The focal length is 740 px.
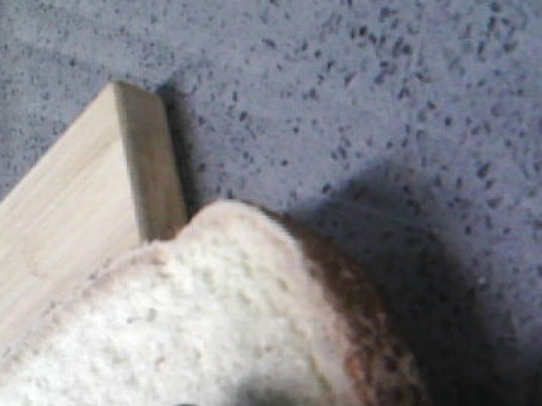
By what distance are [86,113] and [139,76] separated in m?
0.026

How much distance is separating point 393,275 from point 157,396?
52 mm

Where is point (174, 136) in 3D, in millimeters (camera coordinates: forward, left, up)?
(217, 28, 19)

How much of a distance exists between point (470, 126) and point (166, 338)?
71 mm

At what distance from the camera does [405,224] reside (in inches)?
5.86

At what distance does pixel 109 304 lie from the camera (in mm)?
159

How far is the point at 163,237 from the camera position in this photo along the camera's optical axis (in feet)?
0.626

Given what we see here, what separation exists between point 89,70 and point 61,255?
0.078m

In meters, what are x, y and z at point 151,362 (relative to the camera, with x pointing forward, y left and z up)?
(0.145, 0.023, -0.031)

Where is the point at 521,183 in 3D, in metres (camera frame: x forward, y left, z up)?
(0.132, -0.045, 0.004)

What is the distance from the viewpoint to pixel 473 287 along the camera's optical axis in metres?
0.134

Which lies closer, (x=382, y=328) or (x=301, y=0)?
(x=382, y=328)

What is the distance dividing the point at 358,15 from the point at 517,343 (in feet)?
0.281

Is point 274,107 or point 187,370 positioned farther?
point 274,107

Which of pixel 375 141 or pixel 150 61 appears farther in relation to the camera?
pixel 150 61

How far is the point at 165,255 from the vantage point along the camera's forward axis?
0.149 m

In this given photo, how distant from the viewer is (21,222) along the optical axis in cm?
23.7

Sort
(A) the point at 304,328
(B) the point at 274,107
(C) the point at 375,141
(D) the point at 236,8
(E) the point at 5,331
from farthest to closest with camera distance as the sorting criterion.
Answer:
(E) the point at 5,331
(D) the point at 236,8
(B) the point at 274,107
(C) the point at 375,141
(A) the point at 304,328

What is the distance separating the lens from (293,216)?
0.173 meters

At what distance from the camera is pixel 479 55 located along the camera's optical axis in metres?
0.145

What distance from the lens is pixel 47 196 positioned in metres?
0.229

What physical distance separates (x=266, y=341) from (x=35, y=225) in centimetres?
12.9

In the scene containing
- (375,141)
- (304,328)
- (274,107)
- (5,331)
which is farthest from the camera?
(5,331)
